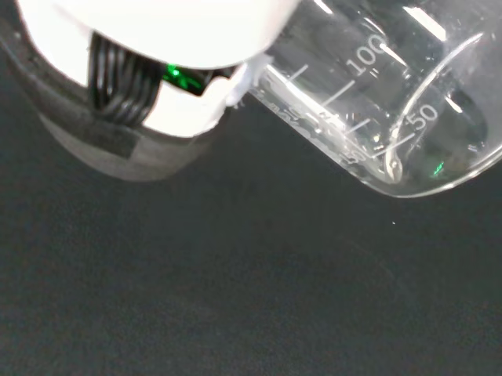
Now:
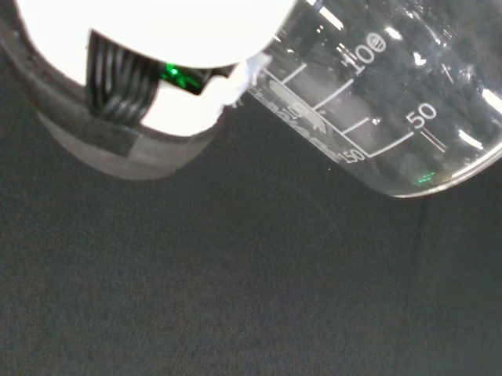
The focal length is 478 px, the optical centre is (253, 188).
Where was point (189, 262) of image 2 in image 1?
[240, 313]
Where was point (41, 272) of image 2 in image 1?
[85, 314]
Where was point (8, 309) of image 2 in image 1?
[50, 350]
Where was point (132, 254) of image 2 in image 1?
[178, 299]
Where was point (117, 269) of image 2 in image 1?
[162, 314]
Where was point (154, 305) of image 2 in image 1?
[201, 359]
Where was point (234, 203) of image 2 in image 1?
[291, 248]
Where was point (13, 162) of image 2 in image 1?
[68, 201]
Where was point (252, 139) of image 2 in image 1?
[310, 180]
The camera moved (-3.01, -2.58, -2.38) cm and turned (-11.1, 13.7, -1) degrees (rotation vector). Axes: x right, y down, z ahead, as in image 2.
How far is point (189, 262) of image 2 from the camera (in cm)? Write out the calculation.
Same point in image 1: (240, 313)
Lens distortion: small
Without the rotation = (240, 313) rotated by (11.1, -13.7, 1) degrees = (123, 219)
Parallax in x = 123 − 189 = -66 px
Pixels from centre = 123 − 253 = -130 px
Depth = (focal length × move right − pixels from centre × move ahead) ÷ parallax = (478 × (-3.01) − (-130) × (-2.38)) ÷ (-66) = (-1438.78 − 309.4) ÷ (-66) = -1748.18 ÷ (-66) = 26.5 cm
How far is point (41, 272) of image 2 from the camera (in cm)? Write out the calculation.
Same point in image 1: (85, 314)
Lens distortion: small
Without the rotation = (85, 314) rotated by (11.1, -13.7, 1) degrees = (-51, 223)
Parallax in x = -51 − 41 = -92 px
Pixels from centre = -51 − 253 = -304 px
Depth = (focal length × move right − pixels from centre × move ahead) ÷ parallax = (478 × (-3.01) − (-304) × (-2.38)) ÷ (-92) = (-1438.78 − 723.52) ÷ (-92) = -2162.3 ÷ (-92) = 23.5 cm
